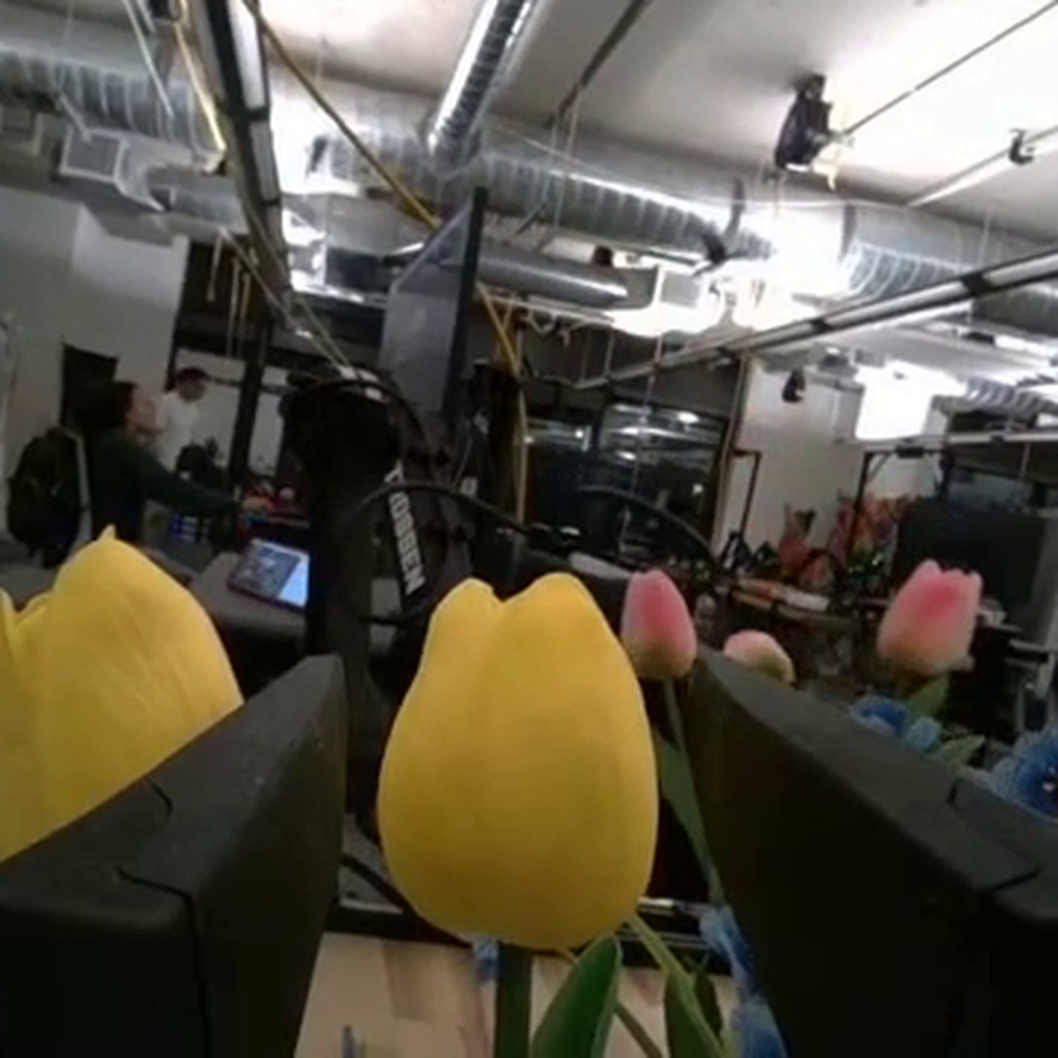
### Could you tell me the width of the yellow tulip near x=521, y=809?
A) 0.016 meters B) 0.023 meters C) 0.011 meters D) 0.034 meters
D

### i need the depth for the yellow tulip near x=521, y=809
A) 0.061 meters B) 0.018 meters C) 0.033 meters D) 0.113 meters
D

